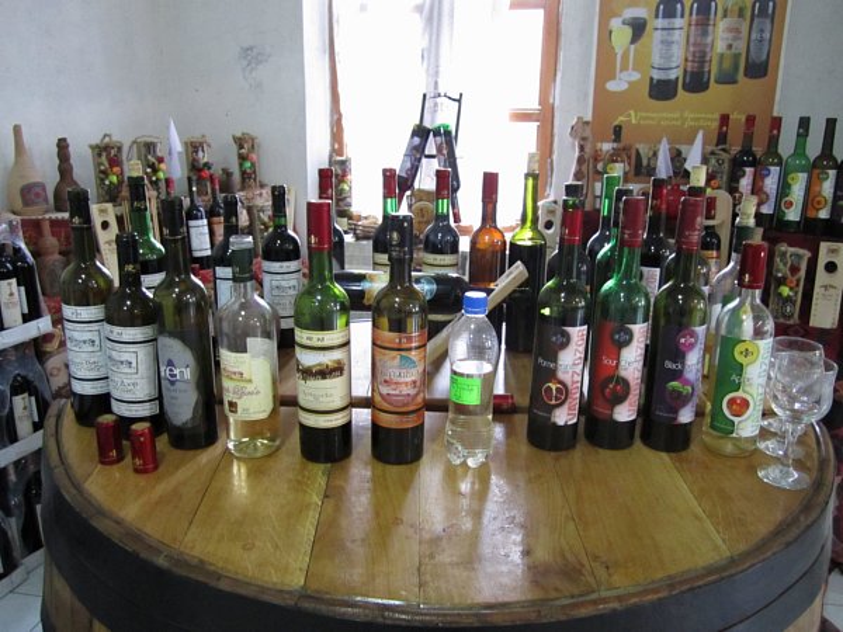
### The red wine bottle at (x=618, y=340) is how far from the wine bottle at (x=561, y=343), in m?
~0.071 m

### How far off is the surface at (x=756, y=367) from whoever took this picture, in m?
~1.219 m

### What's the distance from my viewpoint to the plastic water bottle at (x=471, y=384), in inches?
~47.4 in

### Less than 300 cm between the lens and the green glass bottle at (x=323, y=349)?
yes

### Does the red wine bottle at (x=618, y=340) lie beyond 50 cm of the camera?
yes

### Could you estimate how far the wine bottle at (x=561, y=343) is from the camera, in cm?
~118.9 cm

